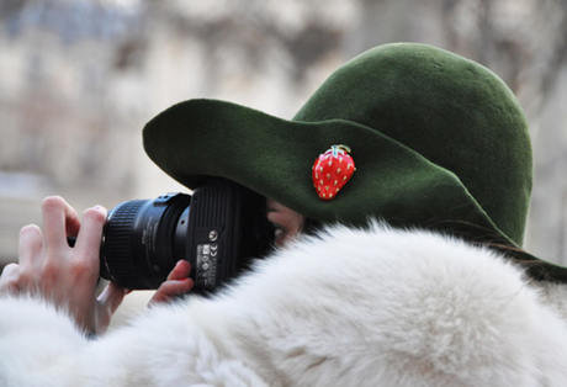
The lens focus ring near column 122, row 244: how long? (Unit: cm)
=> 8.2 cm
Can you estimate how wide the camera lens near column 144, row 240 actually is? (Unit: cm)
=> 8.1 cm
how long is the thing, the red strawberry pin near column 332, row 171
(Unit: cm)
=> 4.5 cm
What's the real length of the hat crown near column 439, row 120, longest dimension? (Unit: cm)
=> 18.2 cm
